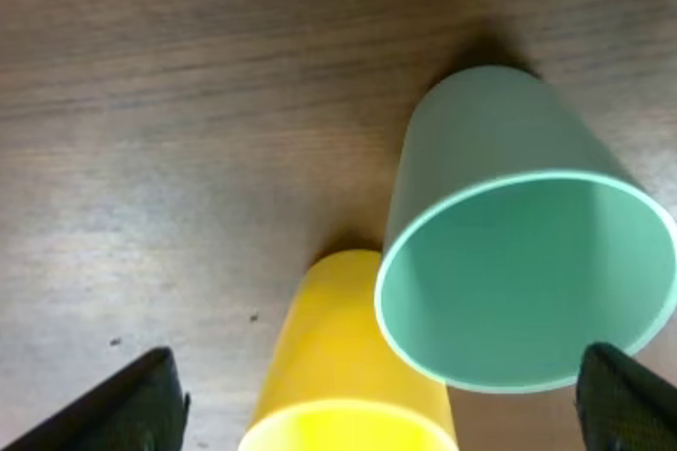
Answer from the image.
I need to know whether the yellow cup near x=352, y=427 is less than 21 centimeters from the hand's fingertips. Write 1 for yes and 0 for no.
1
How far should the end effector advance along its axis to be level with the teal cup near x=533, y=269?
approx. 8.5 centimeters
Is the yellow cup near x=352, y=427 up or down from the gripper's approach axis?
down
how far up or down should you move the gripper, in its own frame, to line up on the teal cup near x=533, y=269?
3.9 centimeters down
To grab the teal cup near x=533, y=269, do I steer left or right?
right
